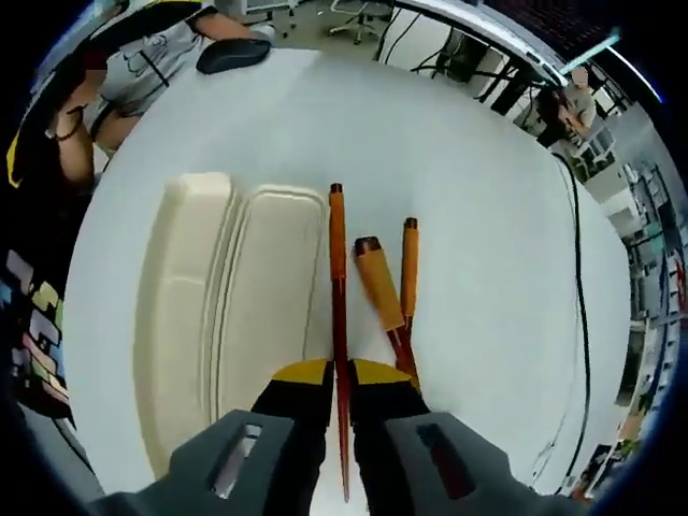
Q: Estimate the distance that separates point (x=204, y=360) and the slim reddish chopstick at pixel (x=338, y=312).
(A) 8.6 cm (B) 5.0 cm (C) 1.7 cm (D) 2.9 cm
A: A
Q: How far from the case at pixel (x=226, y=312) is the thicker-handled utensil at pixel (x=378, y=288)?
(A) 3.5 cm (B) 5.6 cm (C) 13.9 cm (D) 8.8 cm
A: D
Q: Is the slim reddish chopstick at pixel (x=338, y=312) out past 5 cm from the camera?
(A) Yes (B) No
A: A
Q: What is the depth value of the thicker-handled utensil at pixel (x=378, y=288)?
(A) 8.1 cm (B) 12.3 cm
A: B
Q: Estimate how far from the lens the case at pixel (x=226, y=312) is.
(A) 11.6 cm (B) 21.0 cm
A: A
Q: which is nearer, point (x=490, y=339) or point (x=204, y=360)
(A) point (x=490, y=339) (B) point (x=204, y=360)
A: B
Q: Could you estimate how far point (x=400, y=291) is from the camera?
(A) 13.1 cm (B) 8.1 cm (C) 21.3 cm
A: A
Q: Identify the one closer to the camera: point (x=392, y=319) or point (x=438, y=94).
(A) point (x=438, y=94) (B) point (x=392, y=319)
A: B
